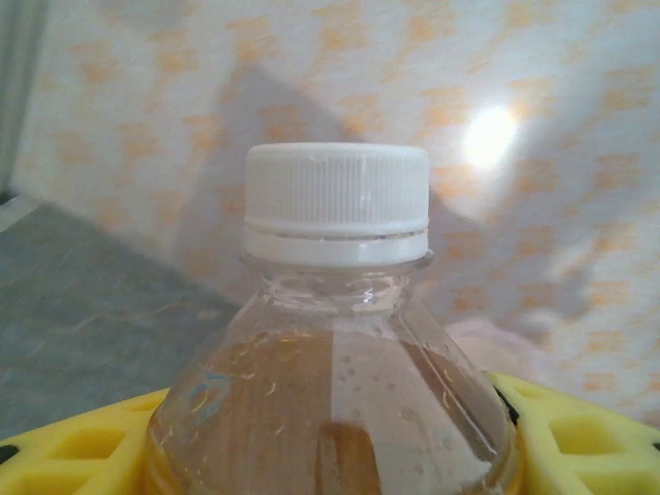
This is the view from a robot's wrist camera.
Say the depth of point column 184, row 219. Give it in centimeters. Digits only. 56.8
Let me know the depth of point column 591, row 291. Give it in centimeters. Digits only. 56.5
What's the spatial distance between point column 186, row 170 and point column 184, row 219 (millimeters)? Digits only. 74
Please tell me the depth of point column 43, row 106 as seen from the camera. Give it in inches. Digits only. 19.7
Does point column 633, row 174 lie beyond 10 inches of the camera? yes
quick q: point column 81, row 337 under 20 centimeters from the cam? no
